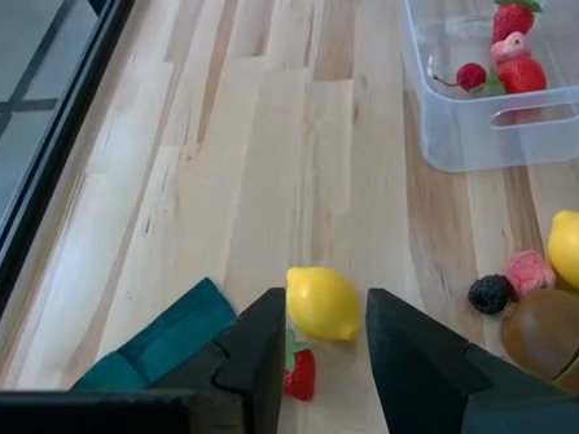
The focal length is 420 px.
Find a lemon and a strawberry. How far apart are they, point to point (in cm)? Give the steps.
Lemon: at (323, 299), depth ≈ 26.1 cm
Strawberry: at (521, 18), depth ≈ 34.7 cm
Offset in the image plane ≈ 28.0 cm
Depth offset = 34.7 - 26.1 = 8.6 cm
Straight-line distance = sqrt(offset in the image plane^2 + depth offset^2) = sqrt(28.0^2 + 8.6^2) = 29.3 cm
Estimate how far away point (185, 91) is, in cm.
42.2
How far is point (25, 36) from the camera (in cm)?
219.9
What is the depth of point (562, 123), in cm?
27.2
